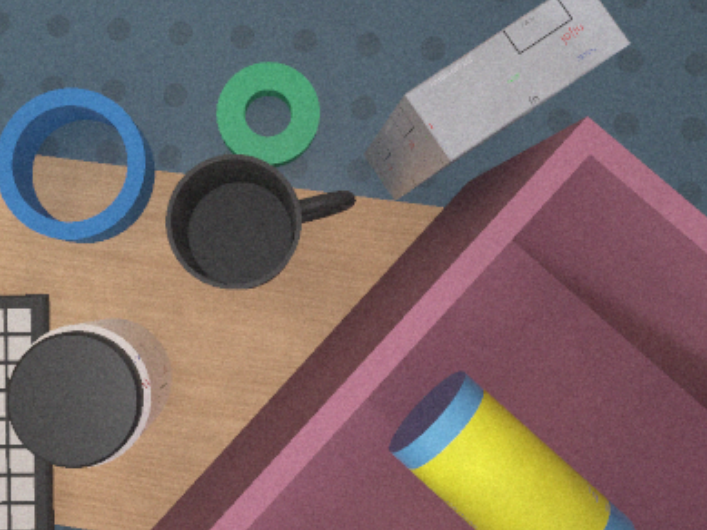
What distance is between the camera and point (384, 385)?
1.946 ft

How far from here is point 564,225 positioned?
0.496 meters

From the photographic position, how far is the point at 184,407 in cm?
58.2

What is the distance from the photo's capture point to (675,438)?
2.003 feet

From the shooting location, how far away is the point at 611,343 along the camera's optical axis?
0.608 m

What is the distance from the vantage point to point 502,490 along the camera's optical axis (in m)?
0.529

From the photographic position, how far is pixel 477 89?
420 mm

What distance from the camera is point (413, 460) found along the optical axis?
538 millimetres

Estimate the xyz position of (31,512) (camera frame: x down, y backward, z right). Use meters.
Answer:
(0.167, -0.553, -0.215)

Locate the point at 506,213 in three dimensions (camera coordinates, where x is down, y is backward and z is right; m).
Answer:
(-0.022, -0.382, 0.063)

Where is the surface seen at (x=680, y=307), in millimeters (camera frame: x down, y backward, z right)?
(22, -474, 163)

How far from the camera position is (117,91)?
584 mm
